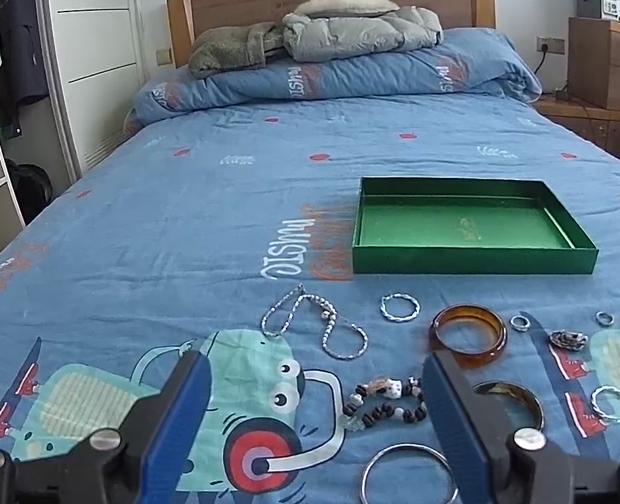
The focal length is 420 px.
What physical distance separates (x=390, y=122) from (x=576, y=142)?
1.687ft

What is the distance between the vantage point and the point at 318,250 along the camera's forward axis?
0.528 m

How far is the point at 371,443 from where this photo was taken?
0.974 feet

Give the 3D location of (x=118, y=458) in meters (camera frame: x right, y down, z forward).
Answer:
(-0.038, 0.041, 0.070)

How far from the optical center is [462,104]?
128.4 cm

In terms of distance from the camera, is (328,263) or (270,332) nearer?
(270,332)

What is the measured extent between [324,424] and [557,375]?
211 millimetres

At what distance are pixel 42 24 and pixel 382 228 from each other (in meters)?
1.499

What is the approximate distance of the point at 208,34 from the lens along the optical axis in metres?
1.486

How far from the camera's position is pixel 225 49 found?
4.565 ft

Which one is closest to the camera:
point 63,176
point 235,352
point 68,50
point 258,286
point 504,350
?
point 504,350

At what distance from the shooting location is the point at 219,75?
1429 mm

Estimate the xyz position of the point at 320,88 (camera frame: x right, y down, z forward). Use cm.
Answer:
(3.7, -58.0, 140.4)

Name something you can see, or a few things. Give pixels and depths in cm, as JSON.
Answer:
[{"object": "blue bedspread", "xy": [202, 224], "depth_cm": 63.3}]

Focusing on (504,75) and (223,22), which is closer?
(504,75)

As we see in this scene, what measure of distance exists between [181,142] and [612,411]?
1141mm

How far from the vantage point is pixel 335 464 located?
0.934 feet

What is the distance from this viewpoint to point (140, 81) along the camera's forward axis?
6.304ft
